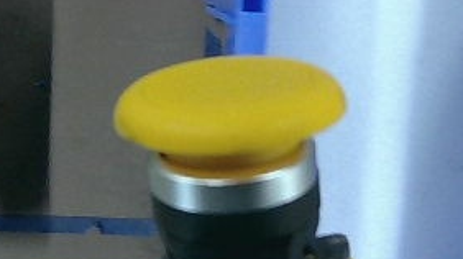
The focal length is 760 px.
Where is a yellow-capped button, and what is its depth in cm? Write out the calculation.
Location: (214, 113)
Endpoints: (115, 123), (345, 102)
Size in the image = sqrt((345 - 115)**2 + (123 - 102)**2) = 231 px
Physical size ~ 4.2 cm
Distance = focal length * physical size / size in the image = 760 * 4.2 / 231 = 13.8 cm
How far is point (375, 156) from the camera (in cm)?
40.3
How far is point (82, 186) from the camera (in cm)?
42.5
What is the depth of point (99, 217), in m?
0.429
